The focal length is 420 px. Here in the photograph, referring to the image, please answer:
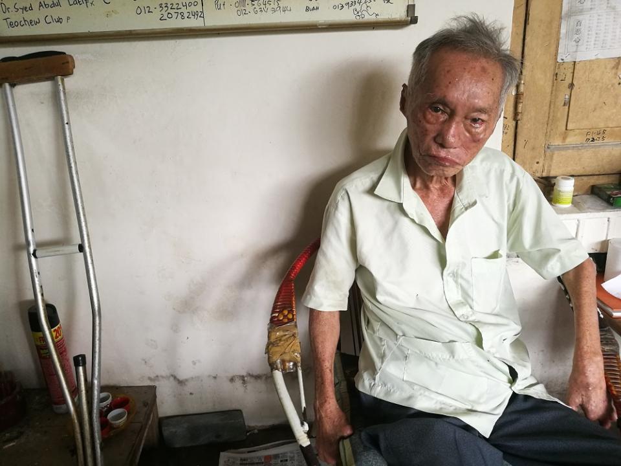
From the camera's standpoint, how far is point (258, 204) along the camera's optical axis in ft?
4.64

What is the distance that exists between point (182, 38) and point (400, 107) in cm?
66

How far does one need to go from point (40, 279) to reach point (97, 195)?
0.32 metres

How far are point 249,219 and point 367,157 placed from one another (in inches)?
17.4

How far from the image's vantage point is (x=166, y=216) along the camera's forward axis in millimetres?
1433

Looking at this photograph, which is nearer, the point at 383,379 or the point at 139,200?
the point at 383,379

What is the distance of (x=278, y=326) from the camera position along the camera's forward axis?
3.55ft

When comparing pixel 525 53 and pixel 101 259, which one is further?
pixel 101 259

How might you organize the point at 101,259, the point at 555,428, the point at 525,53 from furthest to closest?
the point at 101,259
the point at 525,53
the point at 555,428

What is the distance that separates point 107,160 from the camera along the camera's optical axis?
1.37 metres

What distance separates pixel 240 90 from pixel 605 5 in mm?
1077

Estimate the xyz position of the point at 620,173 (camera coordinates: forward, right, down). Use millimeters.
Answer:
(1399, 1021, -195)

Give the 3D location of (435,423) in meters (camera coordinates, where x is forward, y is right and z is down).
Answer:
(0.97, 0.29, 0.44)

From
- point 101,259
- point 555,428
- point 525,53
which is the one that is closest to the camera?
point 555,428

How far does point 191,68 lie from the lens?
4.13 feet

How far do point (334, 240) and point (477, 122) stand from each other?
0.46m

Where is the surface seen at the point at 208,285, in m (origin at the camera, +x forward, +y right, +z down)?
(1.53, -0.37, 0.19)

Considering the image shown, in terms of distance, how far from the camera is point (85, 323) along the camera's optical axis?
1600mm

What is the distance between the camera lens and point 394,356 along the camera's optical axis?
3.82ft

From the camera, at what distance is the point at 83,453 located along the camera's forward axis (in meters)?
1.34

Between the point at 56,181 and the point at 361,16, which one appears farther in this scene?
the point at 56,181

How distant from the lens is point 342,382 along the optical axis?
1252 mm

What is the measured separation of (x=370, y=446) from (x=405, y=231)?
54 centimetres
